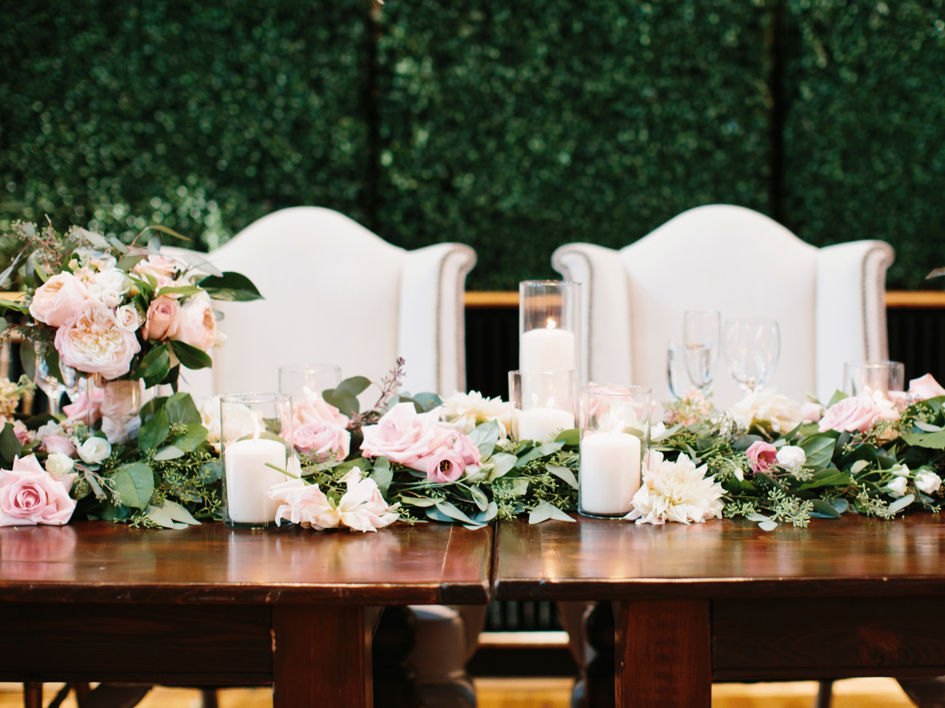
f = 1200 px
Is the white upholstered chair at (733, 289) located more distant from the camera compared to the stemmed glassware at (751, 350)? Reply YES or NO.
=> YES
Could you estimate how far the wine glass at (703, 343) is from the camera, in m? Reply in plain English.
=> Maybe 1.91 m.
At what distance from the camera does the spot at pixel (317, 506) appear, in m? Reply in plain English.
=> I'd say 1.47 m.
